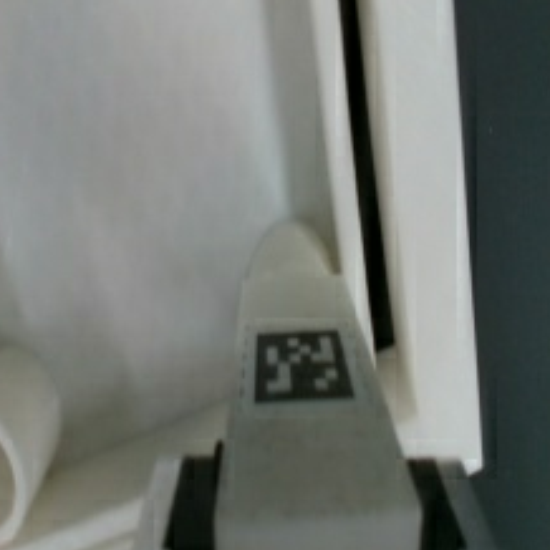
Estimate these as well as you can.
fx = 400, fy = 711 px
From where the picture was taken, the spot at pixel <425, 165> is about 0.11 metres away.
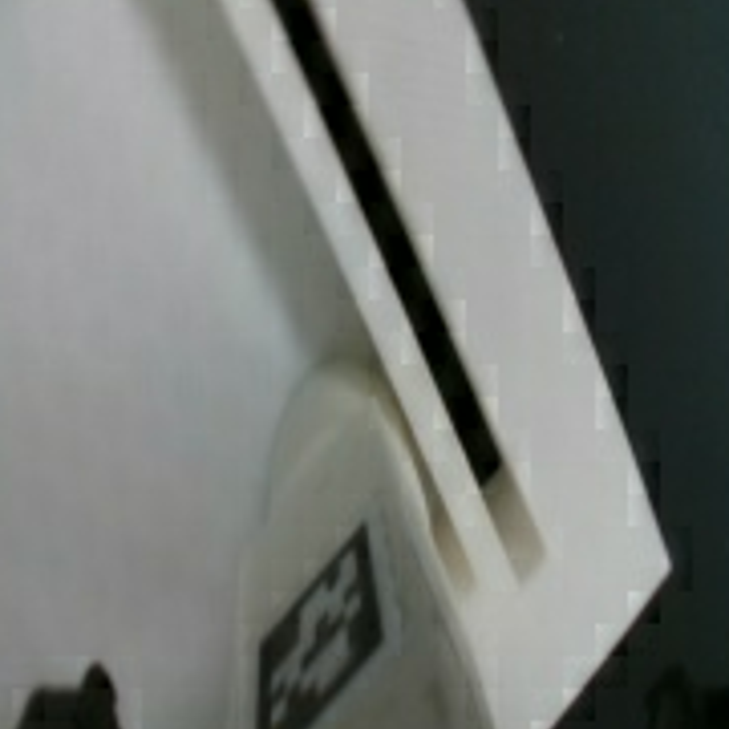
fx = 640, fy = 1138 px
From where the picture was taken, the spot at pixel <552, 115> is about 0.15 metres away.
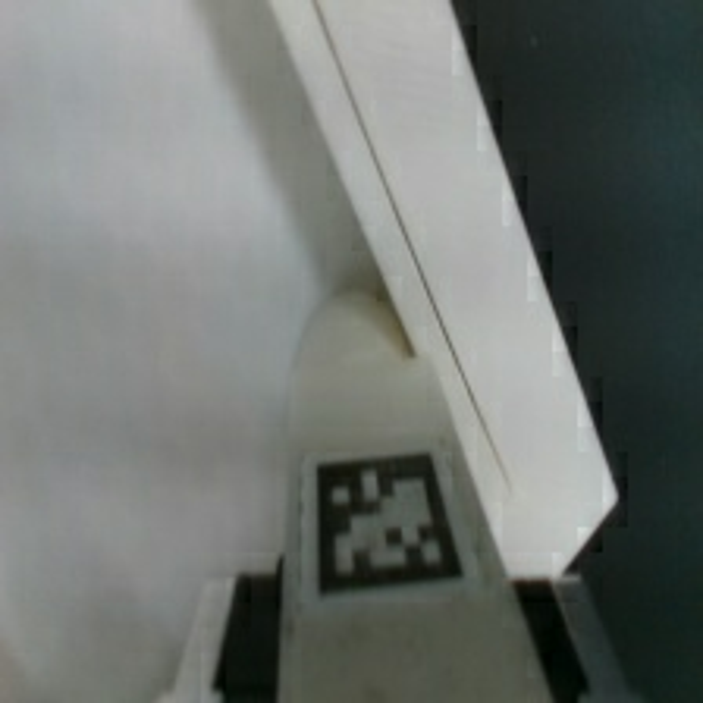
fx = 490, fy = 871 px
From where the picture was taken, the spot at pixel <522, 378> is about 0.11 metres away.
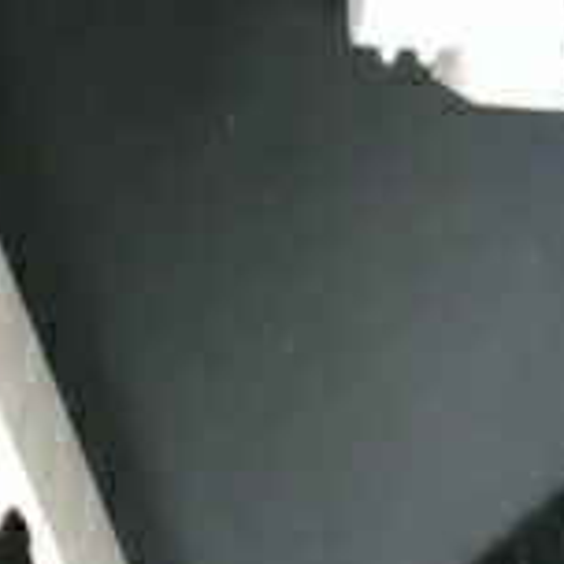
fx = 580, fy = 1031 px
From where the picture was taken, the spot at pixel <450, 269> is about 0.18 metres away.
